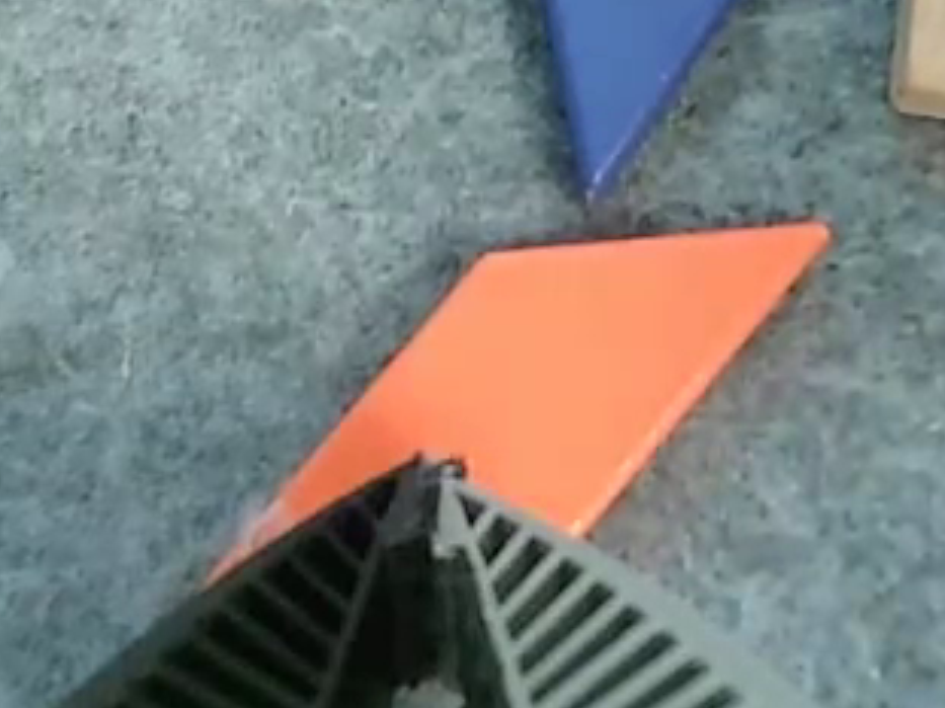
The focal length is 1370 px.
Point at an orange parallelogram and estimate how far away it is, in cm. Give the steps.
Pixel: (554, 369)
Edge pixels: (429, 321), (625, 488)
Size in pixels = √((625 - 429)² + (488 - 321)²) = 257 px
Physical size ≈ 2.5 cm
Distance from the camera = focal length · physical size / size in pixels = 1370 · 2.5 / 257 = 13.3 cm
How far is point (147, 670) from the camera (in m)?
0.10
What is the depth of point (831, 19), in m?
0.14
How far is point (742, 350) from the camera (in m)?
0.14
